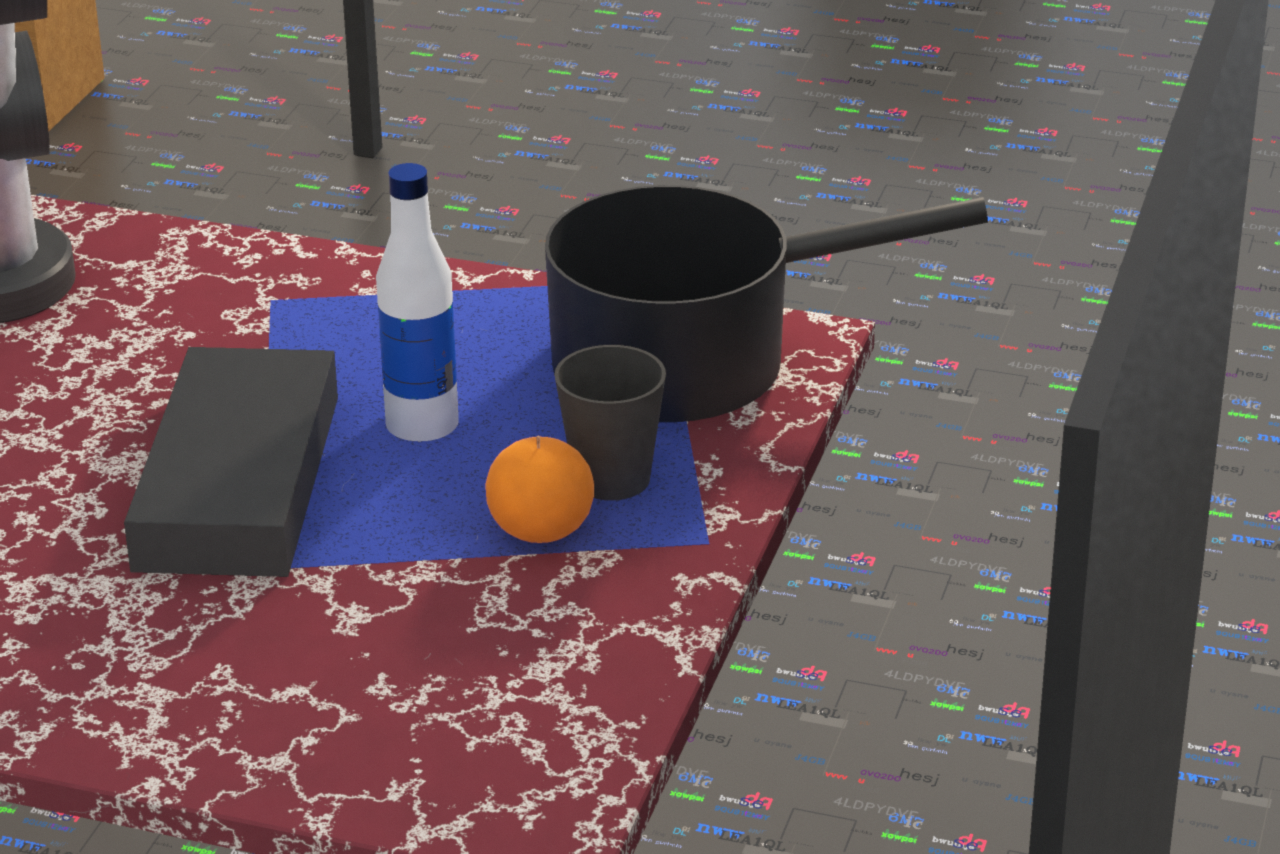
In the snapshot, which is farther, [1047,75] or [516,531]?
[1047,75]

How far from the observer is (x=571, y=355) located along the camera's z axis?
91.37 inches

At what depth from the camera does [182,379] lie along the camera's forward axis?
239.3cm

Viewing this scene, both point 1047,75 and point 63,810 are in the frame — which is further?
point 1047,75

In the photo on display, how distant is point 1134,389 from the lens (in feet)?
5.82

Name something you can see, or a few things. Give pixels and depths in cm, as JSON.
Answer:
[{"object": "box", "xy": [233, 463], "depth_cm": 228.8}, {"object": "bottle", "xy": [416, 317], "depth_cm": 233.7}]

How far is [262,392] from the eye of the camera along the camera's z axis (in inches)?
93.51

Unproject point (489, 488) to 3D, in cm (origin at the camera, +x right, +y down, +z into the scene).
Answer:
(-11.5, 4.7, 225.4)

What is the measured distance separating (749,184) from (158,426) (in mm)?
2013

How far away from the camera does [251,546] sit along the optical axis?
7.310 feet

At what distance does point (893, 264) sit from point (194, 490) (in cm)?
201.0

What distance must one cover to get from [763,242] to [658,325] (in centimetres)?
17.3

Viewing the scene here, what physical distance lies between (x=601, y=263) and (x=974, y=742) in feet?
3.08

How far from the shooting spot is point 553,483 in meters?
2.23

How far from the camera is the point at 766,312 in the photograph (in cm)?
241.1

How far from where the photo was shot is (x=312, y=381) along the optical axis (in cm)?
238.9

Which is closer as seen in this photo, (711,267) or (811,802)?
(711,267)

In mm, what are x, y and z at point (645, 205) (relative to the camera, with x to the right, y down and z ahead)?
(5, -190, 2528)
